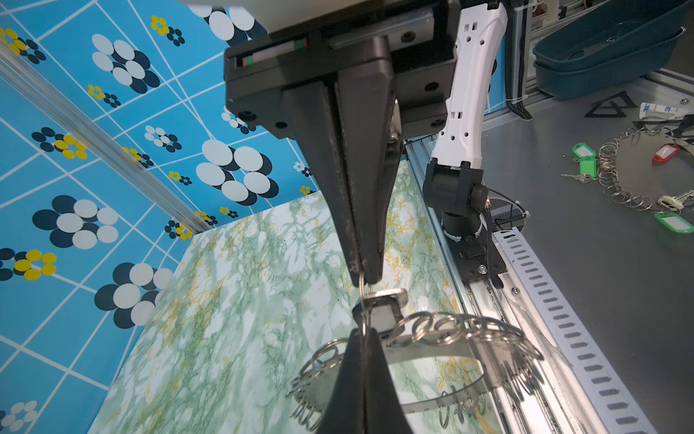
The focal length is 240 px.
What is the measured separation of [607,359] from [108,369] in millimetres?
882

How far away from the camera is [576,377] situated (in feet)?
0.912

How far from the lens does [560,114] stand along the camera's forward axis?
0.565m

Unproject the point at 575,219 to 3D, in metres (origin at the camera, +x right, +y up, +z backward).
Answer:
(0.349, -0.029, -0.396)

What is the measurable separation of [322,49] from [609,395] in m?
0.412

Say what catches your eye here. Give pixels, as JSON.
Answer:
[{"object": "keyring", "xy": [443, 349]}]

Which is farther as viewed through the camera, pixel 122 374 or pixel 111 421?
pixel 122 374

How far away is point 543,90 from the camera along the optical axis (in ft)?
2.046

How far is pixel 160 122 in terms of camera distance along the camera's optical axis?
1.990ft

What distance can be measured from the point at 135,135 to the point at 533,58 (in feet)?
3.386

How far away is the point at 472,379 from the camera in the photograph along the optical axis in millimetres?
310

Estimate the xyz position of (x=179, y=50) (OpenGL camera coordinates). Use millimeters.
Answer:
(-391, 300, -515)

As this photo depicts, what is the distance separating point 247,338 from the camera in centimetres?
46.1

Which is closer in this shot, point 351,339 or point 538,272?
point 351,339

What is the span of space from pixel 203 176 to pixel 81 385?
1.575ft

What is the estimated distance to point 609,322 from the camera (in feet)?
0.982

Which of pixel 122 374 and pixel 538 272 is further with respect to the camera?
pixel 122 374

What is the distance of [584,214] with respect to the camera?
0.396 meters
